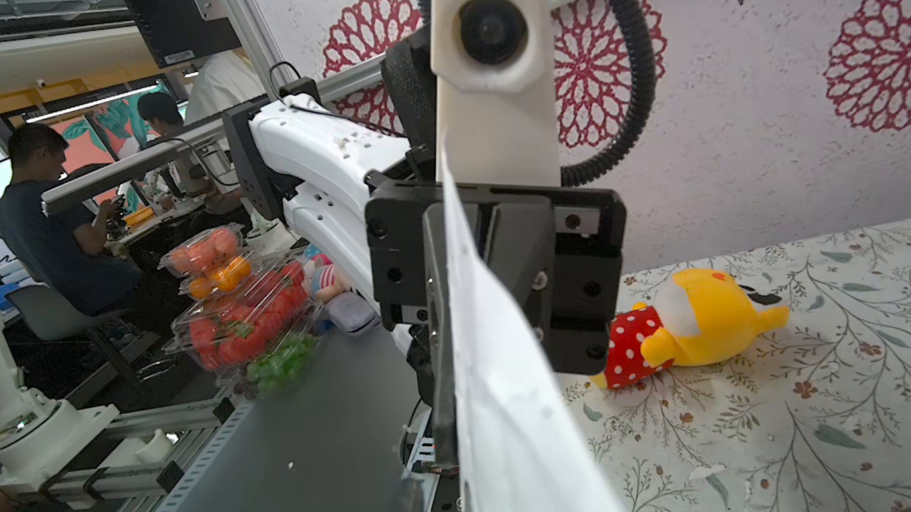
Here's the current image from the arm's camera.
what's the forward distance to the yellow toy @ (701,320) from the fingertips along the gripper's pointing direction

around 29.2 centimetres

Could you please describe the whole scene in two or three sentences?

A robot gripper, seen from its wrist camera, holds something thin and white over a work area, with a white robotic arm behind it. On one side, a yellow plush toy lies on a floral-patterned surface, while on the other, clear containers of red, orange and green produce sit on a grey surface. In the background, people are seated at a cluttered workspace.

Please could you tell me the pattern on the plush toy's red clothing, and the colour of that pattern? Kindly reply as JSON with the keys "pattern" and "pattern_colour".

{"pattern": "polka dots", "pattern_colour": "white"}

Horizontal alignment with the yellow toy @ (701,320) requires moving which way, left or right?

right

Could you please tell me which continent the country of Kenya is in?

Africa

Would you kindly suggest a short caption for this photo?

Robot gripper at work in a lab

